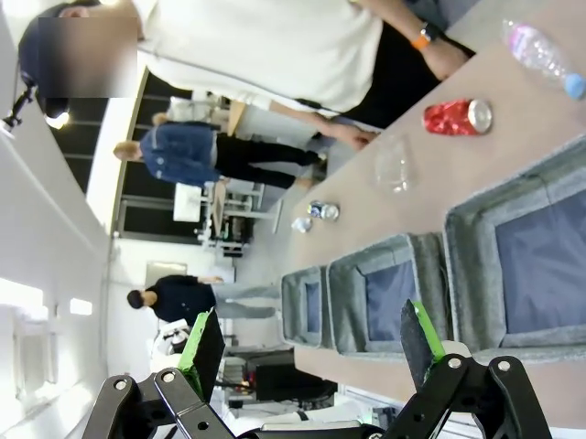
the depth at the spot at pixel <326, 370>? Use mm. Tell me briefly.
The distance between the lens and the spot at pixel <326, 370> is 907 millimetres.
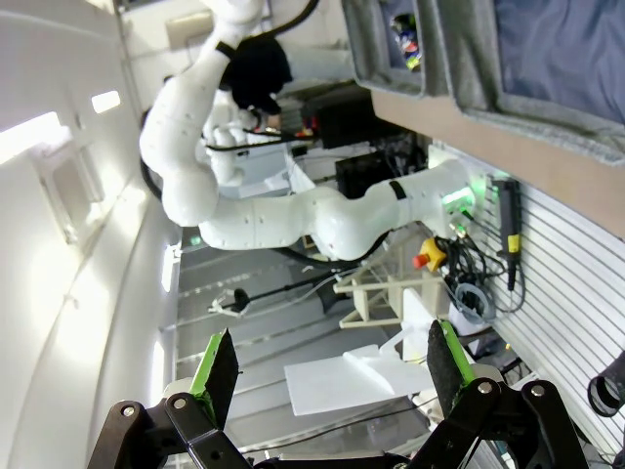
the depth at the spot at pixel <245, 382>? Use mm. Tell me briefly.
The distance between the lens and the spot at pixel <245, 382> is 3431 millimetres.
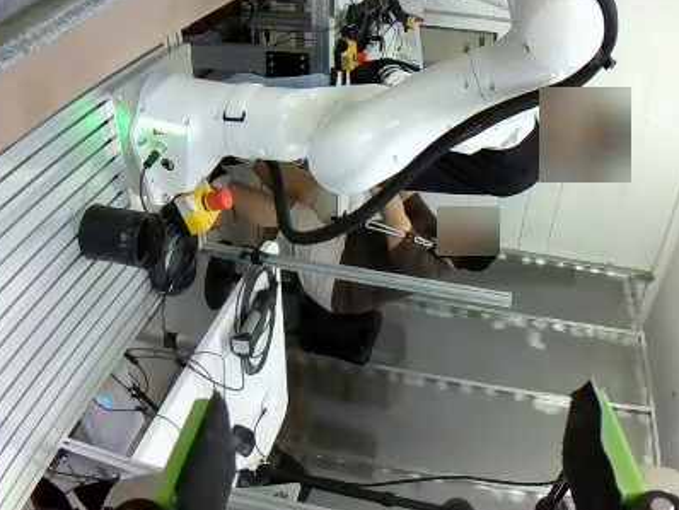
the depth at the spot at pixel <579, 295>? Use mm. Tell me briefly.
The distance between the lens and the spot at pixel <579, 295> is 3809 millimetres.
